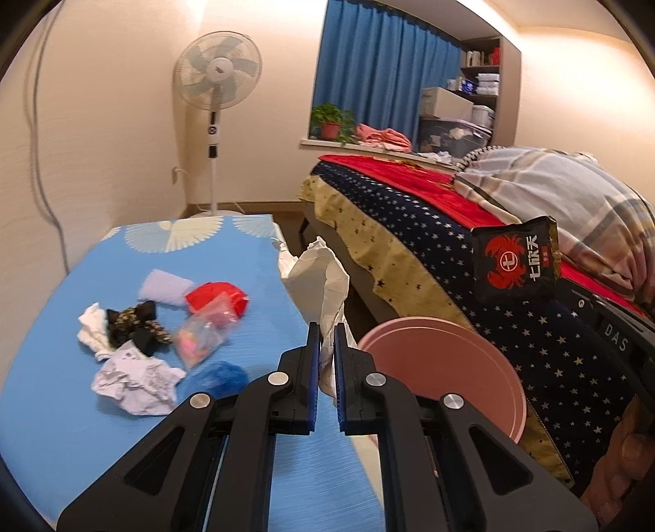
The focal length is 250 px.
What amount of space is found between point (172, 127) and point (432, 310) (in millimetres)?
1345

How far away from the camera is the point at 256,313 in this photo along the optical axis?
0.326m

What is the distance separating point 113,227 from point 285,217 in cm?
114.9

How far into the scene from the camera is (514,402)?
23.5 centimetres

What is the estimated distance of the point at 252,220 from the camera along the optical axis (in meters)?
0.592

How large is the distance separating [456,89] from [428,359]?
116.54 inches

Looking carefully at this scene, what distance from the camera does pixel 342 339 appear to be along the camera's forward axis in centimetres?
10.7

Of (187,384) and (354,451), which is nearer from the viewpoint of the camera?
(354,451)

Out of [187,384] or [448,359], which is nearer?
[187,384]

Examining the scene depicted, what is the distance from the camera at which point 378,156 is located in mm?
1690

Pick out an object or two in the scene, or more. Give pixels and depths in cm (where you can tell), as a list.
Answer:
- crumpled white paper bag (318, 282): 14.0 cm
- blue mat (82, 409)
- pink bin (471, 360): 33.7 cm
- standing fan (215, 82): 86.8 cm

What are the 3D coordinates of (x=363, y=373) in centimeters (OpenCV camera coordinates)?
(1.3, 3.8, 8.4)

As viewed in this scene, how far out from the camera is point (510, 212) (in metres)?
0.398

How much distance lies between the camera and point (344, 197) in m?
0.799

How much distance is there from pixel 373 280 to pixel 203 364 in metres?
0.487

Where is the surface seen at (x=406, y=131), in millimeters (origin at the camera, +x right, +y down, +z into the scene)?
(813, -1407, 2254)

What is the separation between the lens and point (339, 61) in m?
1.711

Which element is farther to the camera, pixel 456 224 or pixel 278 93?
pixel 278 93
